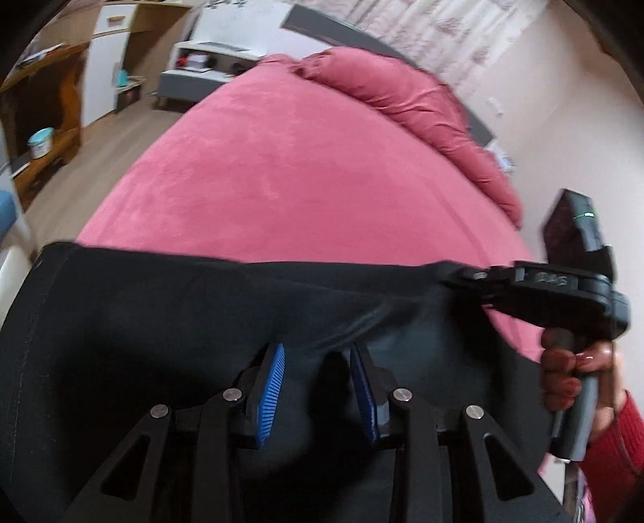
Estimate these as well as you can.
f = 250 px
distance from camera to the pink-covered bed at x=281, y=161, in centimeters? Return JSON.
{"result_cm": 25.8}

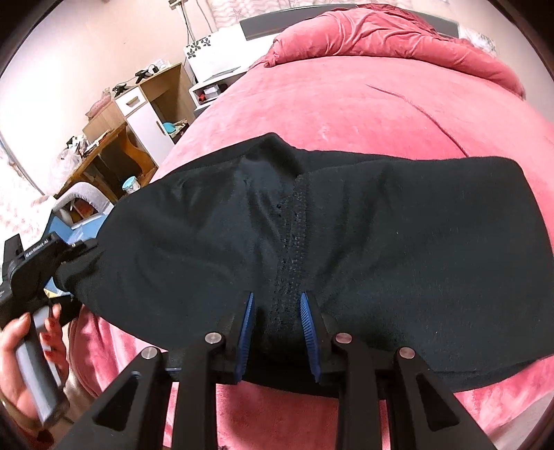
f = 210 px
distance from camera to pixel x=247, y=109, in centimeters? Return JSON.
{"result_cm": 41.2}

